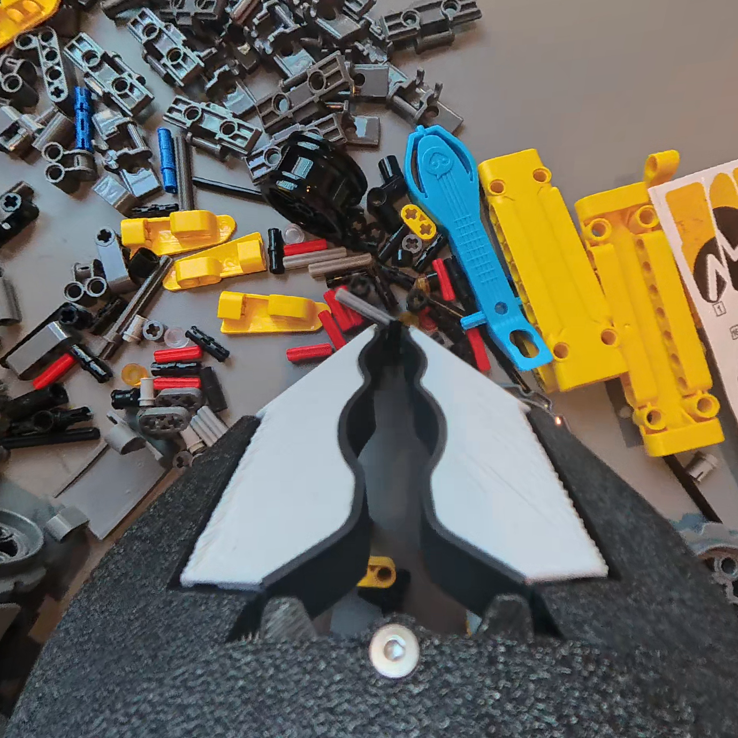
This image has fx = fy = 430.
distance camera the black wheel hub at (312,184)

Around 0.137 meters.

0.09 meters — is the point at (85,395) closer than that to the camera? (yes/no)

No.

